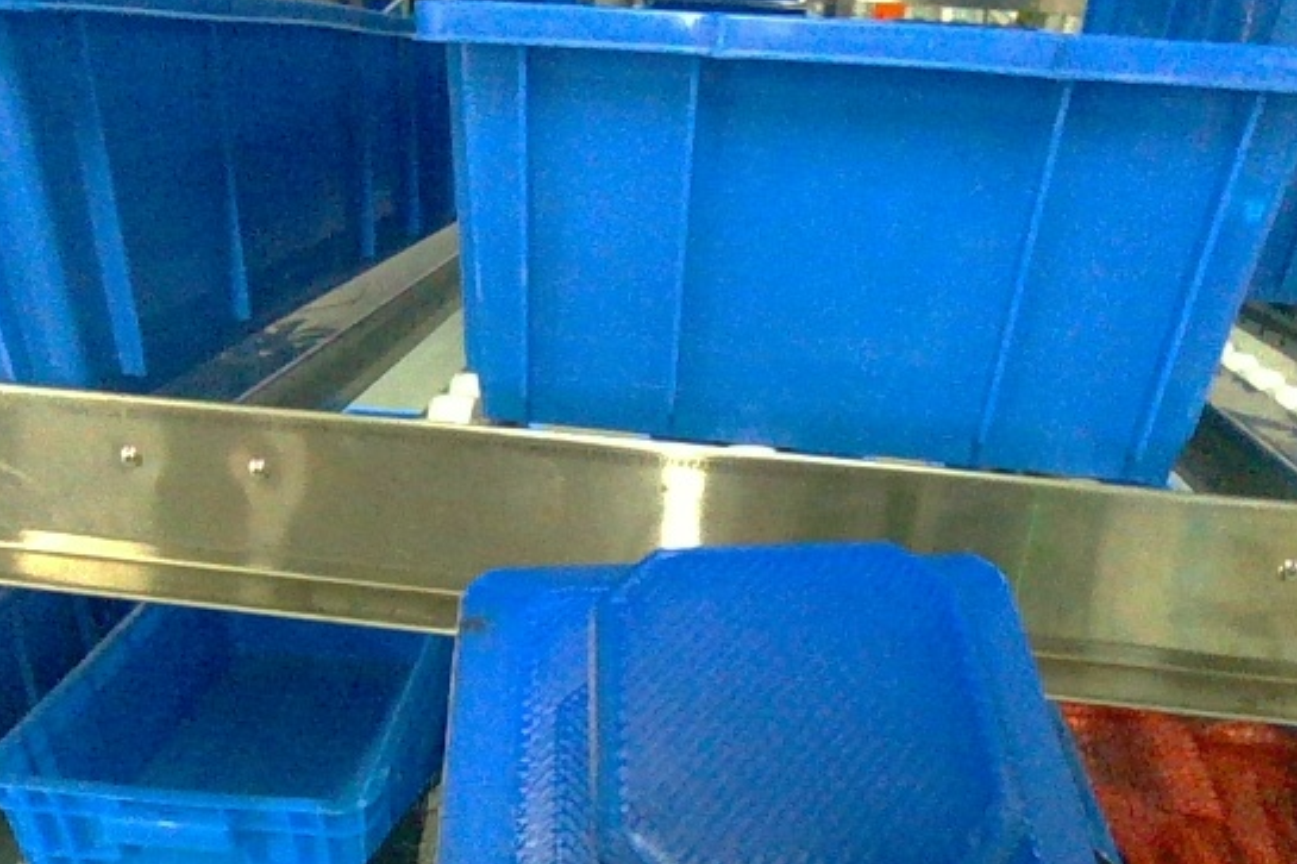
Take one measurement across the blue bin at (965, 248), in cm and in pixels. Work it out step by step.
Real size: about 30.7 cm
Opposite edges: (459, 215), (1252, 268)
Size in the image = sqrt((1252 - 459)^2 + (268 - 215)^2) = 795 px
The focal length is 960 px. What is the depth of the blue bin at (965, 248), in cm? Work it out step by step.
Depth = focal length * real size / size in the image = 960 * 30.7 / 795 = 37.1 cm
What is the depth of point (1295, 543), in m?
0.354
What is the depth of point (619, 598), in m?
0.070
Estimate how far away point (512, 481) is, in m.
0.378
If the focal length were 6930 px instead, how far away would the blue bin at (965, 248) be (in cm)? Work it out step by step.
Depth = focal length * real size / size in the image = 6930 * 30.7 / 795 = 267.6 cm
